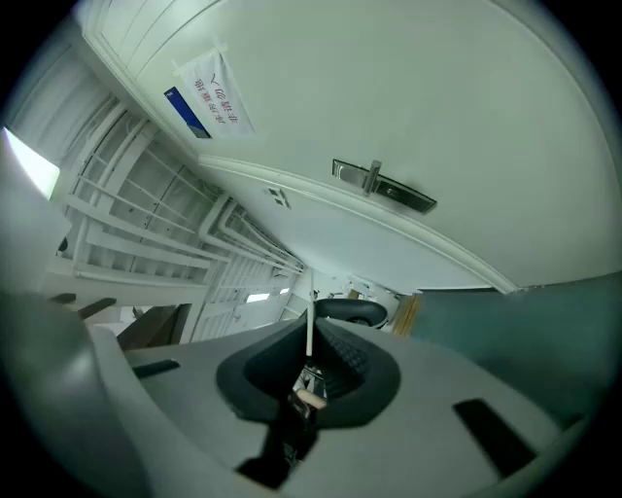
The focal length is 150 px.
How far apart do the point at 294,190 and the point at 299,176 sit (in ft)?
0.264

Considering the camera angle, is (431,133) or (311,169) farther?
(311,169)

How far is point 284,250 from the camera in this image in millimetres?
3273

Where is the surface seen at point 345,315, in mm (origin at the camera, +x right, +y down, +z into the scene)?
(194, 413, 842)

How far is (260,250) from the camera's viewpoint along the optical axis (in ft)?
7.644

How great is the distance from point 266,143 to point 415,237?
64.9 cm

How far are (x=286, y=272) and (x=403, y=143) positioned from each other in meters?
4.152

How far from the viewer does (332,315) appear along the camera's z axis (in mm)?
858

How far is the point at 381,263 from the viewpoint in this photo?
1149 millimetres

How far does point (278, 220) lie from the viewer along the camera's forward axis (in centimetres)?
132.2

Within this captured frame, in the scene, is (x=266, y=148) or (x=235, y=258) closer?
(x=266, y=148)

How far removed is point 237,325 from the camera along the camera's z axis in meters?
2.859

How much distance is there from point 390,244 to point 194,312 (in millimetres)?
2196

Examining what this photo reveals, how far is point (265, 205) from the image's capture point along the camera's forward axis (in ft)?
3.574

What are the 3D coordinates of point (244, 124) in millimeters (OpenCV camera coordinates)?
(-222, -394, 364)

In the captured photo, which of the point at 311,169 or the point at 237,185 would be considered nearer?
the point at 311,169

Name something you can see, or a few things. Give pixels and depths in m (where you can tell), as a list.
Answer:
- handle [384, 186]: 0.375 m
- key [309, 336]

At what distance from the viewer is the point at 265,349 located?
6.0 cm
